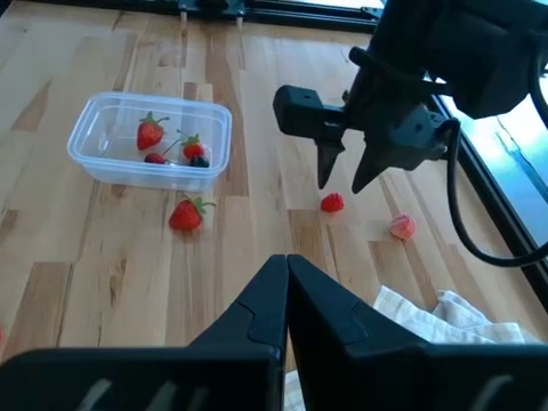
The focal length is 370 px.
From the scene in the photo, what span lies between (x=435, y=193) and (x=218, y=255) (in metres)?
0.329

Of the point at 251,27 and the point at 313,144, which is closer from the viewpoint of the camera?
the point at 313,144

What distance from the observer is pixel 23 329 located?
31.6 cm

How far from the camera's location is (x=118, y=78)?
1.840 ft

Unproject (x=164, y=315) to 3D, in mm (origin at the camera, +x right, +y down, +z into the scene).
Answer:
(-106, 107, 353)

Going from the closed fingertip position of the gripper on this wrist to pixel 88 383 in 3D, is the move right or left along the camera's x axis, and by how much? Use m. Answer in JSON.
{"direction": "left", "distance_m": 0.022}

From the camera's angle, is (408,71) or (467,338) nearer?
(408,71)

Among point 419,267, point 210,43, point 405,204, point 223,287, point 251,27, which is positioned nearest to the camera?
point 223,287

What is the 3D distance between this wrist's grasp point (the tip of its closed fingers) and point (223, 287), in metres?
0.290

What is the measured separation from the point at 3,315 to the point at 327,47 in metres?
0.689

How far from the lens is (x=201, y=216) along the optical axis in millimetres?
432

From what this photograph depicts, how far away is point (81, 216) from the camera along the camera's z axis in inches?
15.70

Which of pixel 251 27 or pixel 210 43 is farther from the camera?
pixel 251 27

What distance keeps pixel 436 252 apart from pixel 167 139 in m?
0.375

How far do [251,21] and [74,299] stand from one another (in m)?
0.639

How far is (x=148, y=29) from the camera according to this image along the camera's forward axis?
0.666 m

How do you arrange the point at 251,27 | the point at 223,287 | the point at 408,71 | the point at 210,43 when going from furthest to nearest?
the point at 251,27, the point at 210,43, the point at 223,287, the point at 408,71

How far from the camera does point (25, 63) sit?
1.781ft

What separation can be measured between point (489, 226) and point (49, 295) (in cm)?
54.2

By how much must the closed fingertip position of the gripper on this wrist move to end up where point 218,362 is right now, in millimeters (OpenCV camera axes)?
(-9, -4, -75)

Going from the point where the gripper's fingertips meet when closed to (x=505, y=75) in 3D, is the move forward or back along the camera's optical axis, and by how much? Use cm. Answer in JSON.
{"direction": "forward", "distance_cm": 17.1}

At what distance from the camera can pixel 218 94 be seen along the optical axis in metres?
0.583

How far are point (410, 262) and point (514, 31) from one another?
0.890 ft

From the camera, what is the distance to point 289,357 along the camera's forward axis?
339mm

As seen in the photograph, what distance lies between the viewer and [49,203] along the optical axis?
0.400 metres

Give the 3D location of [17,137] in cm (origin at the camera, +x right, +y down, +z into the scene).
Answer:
(-32.6, -8.6, 44.9)

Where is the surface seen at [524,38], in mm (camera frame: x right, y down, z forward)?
(174, -116, 267)
